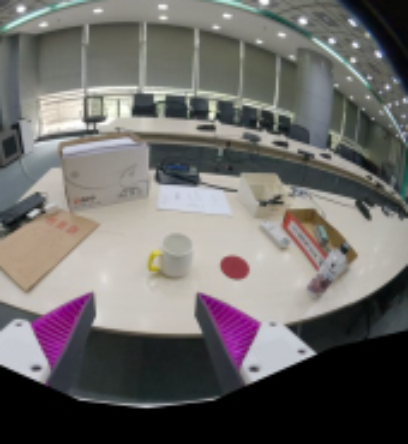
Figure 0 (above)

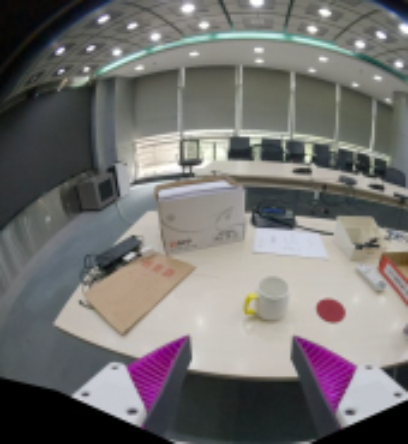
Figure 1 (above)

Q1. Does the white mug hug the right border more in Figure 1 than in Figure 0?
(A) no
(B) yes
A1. (B)

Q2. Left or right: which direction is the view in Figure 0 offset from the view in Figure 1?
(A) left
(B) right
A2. (B)

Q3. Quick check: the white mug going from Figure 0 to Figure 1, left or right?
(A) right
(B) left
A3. (A)

